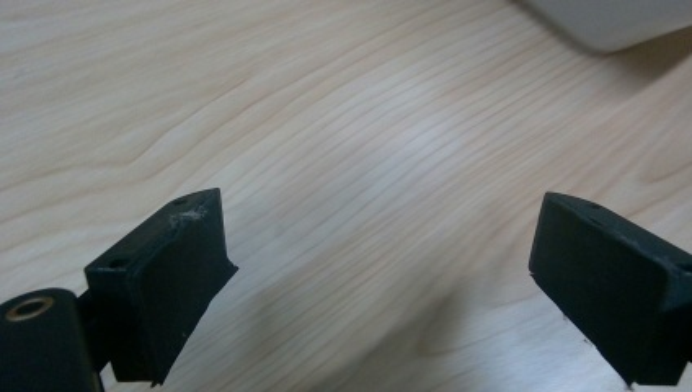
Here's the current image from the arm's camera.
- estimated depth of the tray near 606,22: 15.9 centimetres
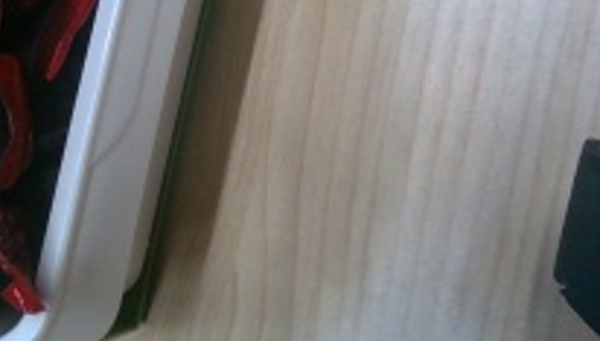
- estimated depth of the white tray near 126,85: 12.3 centimetres
